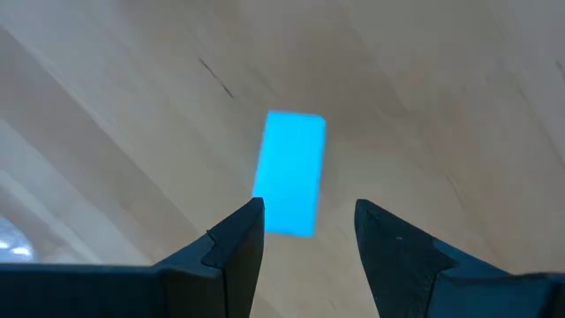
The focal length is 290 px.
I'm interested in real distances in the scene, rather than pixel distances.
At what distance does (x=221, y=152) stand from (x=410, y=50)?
0.357ft

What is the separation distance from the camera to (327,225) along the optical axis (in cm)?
16.8

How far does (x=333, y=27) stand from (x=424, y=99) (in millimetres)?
55

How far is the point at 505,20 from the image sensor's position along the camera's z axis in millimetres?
119

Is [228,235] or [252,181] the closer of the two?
[228,235]

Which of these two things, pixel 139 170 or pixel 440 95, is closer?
pixel 440 95

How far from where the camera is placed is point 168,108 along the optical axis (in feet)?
0.519

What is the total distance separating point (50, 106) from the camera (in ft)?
0.558

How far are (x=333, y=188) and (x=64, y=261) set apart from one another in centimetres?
21.5

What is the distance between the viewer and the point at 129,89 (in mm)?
158

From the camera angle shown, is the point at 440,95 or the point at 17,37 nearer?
the point at 440,95

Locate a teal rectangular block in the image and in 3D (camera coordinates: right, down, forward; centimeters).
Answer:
[290,172], at (0.2, 0.5, 13.2)

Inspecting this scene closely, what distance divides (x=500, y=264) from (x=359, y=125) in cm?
11.4

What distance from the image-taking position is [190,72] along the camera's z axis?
0.149m

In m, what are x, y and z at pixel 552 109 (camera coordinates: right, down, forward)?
(0.121, -0.024, 0.128)

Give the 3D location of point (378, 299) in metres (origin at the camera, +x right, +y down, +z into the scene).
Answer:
(0.028, 0.041, 0.085)

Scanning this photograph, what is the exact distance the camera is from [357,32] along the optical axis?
0.426 feet

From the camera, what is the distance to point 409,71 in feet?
0.434
